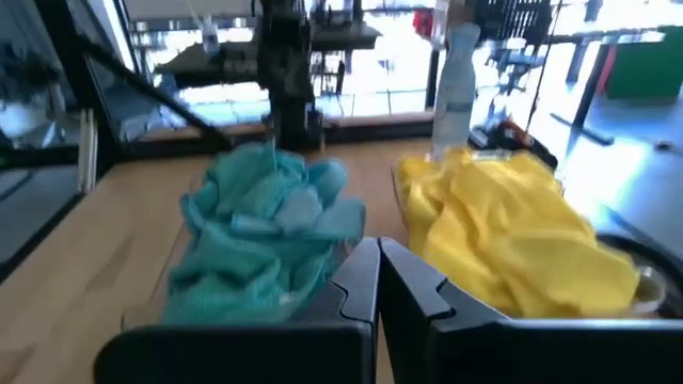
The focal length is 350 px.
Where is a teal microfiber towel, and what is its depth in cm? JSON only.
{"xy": [271, 220], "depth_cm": 31.5}
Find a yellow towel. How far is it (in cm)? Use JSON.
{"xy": [502, 235], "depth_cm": 31.5}
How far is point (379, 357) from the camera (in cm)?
32.6
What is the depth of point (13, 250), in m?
0.47
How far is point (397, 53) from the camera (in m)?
3.44
